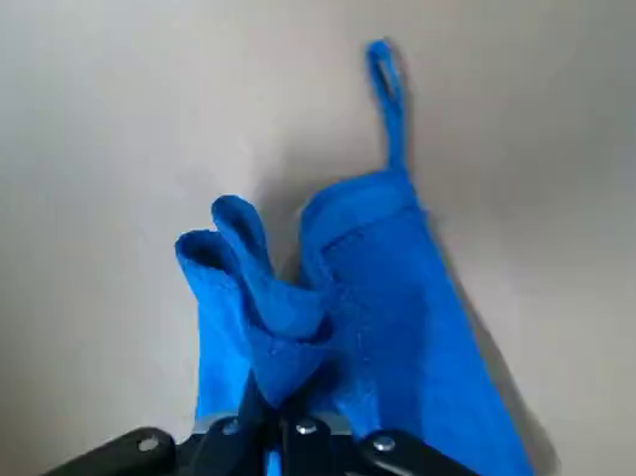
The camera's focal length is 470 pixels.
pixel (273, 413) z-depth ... 13.3 centimetres
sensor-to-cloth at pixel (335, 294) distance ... 16.3 centimetres
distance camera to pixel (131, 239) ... 21.7 centimetres
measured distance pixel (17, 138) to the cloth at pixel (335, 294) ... 17.5 centimetres
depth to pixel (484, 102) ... 16.3 centimetres
